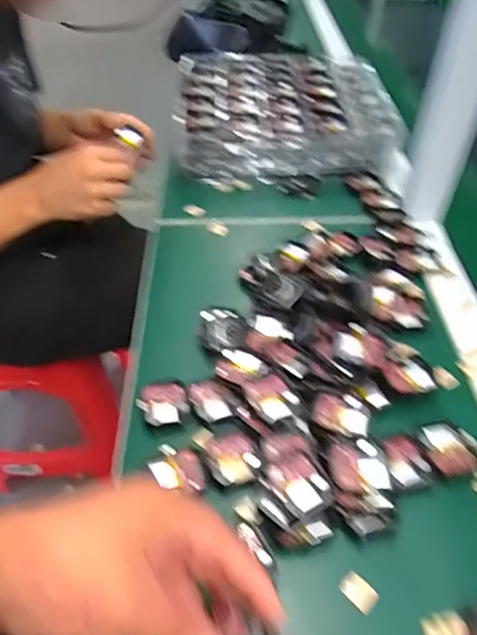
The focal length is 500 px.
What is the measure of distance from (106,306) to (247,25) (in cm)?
59.0

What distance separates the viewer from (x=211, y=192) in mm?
664

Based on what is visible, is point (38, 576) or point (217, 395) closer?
point (38, 576)

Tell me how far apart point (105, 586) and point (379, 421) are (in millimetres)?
252

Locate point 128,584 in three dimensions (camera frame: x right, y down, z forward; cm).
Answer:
(-5.0, 12.2, 22.7)

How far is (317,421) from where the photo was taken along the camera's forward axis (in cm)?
38.1

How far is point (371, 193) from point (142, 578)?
537 millimetres

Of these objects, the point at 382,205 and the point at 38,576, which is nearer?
the point at 38,576

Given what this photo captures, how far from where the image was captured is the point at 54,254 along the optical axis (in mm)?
729

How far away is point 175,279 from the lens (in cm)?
59.2

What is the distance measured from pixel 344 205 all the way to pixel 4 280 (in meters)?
0.494

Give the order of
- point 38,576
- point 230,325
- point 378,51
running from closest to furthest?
1. point 38,576
2. point 230,325
3. point 378,51

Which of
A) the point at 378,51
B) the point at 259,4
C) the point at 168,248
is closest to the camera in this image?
the point at 168,248

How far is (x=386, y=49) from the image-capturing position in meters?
2.152

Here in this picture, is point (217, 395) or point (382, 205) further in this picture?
point (382, 205)

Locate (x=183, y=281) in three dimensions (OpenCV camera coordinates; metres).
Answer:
(-0.066, -0.043, 0.591)

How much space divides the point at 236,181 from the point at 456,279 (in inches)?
11.87

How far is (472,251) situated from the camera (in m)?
0.840

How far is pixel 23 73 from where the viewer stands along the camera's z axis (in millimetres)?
706

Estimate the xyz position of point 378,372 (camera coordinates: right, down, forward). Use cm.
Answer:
(11.6, 4.5, 41.1)

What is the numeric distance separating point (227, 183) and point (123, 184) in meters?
0.135

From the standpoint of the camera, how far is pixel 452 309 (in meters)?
0.492

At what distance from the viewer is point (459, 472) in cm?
36.9
